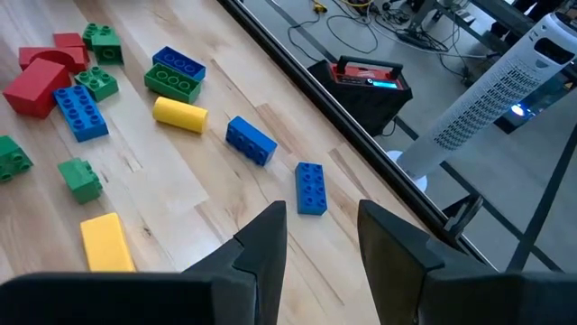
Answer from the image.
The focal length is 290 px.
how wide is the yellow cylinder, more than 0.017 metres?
yep
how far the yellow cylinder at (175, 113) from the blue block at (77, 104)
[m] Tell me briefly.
Around 0.104 metres.
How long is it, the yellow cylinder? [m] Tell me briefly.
My estimate is 0.064 metres.
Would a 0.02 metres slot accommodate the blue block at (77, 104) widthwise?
nope
